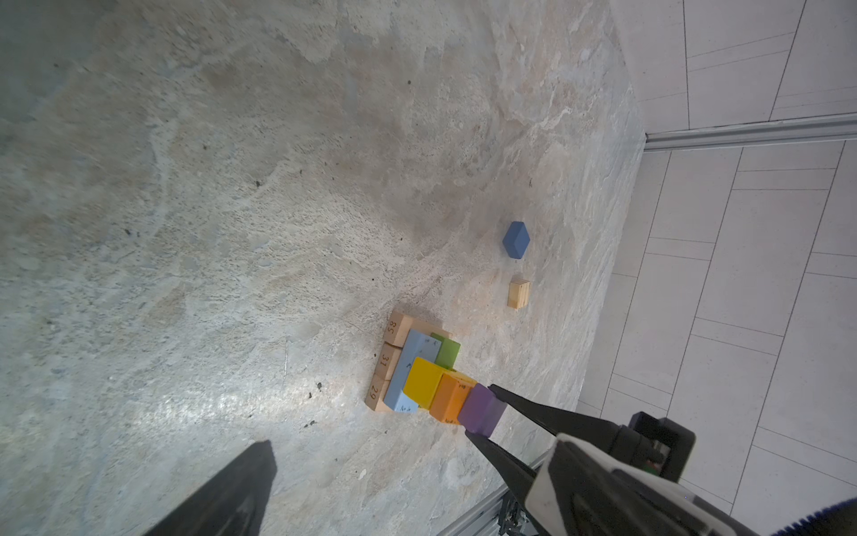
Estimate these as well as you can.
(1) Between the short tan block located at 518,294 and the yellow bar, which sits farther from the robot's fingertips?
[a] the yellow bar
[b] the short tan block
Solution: [b] the short tan block
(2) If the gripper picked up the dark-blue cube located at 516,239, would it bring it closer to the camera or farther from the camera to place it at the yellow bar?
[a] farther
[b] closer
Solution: [b] closer
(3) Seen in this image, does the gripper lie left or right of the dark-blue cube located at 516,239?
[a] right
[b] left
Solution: [b] left
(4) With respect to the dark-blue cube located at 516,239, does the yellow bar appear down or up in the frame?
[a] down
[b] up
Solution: [a] down
